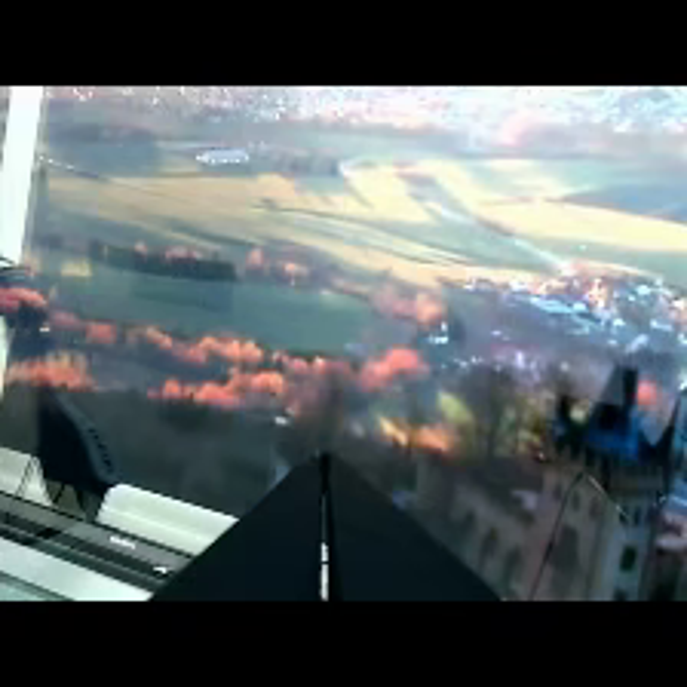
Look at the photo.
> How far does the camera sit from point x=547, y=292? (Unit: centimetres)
About 38.8 centimetres.
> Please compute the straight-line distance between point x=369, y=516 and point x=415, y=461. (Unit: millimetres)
About 291 millimetres.
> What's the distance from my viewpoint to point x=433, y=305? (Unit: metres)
About 0.410 metres.
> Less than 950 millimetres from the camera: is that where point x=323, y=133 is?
Yes.
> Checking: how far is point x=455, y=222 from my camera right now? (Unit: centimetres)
About 40.9 centimetres.
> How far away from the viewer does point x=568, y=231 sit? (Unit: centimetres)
About 38.6 centimetres.
